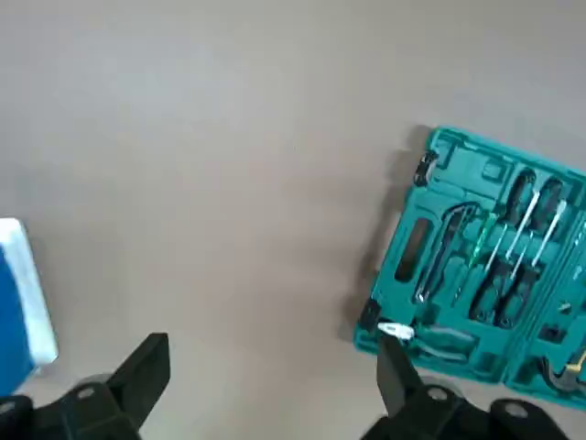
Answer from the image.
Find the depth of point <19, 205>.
Looks like 52.2 cm.
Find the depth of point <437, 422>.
Looks like 8.4 cm.
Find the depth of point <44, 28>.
Looks like 46.7 cm.
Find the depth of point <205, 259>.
Looks like 54.8 cm.
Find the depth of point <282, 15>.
Looks like 46.9 cm.
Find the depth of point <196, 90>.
Looks like 48.9 cm.
